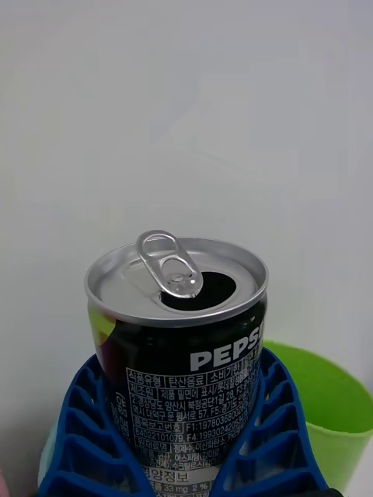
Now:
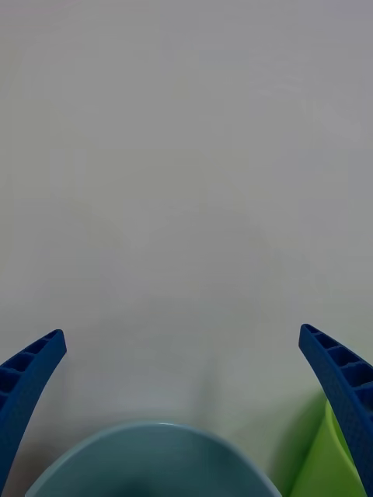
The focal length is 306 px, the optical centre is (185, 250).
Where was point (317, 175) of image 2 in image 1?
[232, 200]
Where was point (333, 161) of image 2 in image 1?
[241, 191]
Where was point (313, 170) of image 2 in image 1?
[229, 197]
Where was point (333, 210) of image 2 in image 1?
[242, 223]
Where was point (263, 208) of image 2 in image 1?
[200, 222]
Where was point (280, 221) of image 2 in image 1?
[210, 231]
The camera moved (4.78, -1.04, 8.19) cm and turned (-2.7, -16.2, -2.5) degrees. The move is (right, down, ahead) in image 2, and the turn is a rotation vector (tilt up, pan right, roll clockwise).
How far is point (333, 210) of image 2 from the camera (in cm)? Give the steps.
Match in image 1: (242, 223)
Lens distortion: small
With the camera's turn undone = (242, 223) rotated by (2.7, 16.2, 2.5) degrees = (341, 210)
Parallax in x = 341 − 333 = 8 px, too small to triangulate
Estimated depth ≈ 21.8 cm
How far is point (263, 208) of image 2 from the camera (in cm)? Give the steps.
Match in image 1: (200, 222)
Lens distortion: small
With the camera's turn undone = (200, 222) rotated by (2.7, 16.2, 2.5) degrees = (292, 208)
Parallax in x = 292 − 263 = 29 px
Pixels from centre = 292 − 185 = 107 px
Depth = (focal length × move right − pixels from centre × move ahead) / parallax = (306 × 4.78 − 107 × 8.19) / 29 = (1462.68 − 876.33) / 29 = 586.35 / 29 = 20.2 cm
